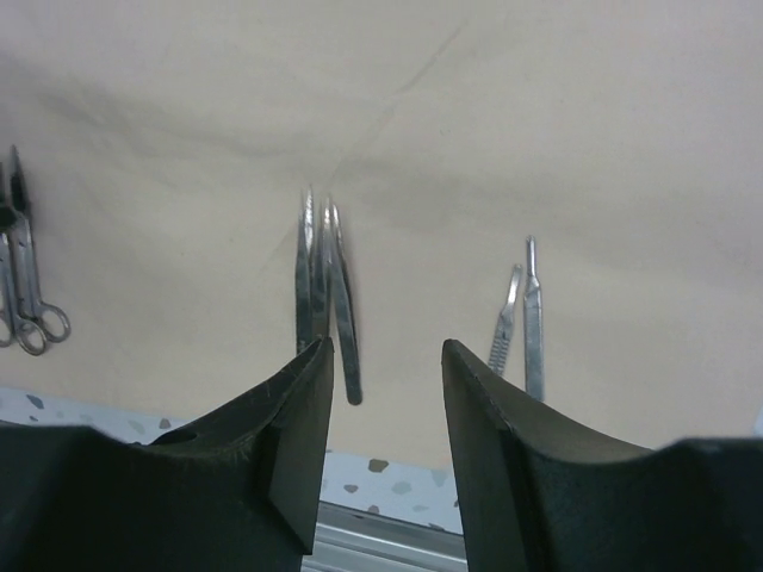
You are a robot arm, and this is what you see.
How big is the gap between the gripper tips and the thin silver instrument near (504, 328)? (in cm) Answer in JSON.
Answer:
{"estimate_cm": 14.9}
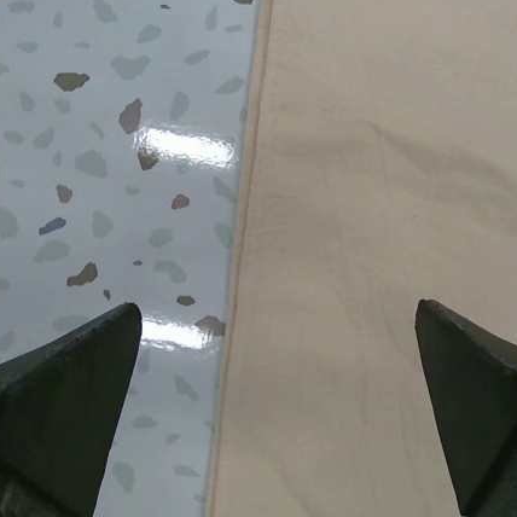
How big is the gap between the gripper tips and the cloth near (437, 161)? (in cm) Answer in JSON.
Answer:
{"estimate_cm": 17.6}
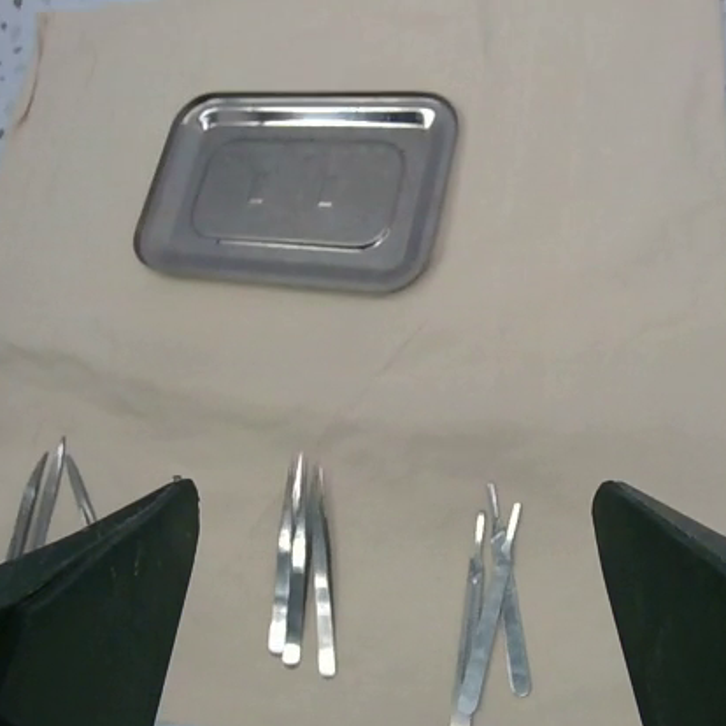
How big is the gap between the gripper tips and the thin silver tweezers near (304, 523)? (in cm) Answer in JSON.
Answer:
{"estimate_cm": 31.3}
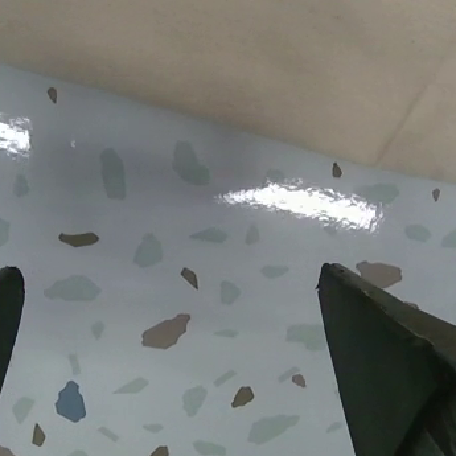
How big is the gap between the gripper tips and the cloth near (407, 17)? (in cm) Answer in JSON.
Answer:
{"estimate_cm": 11.4}
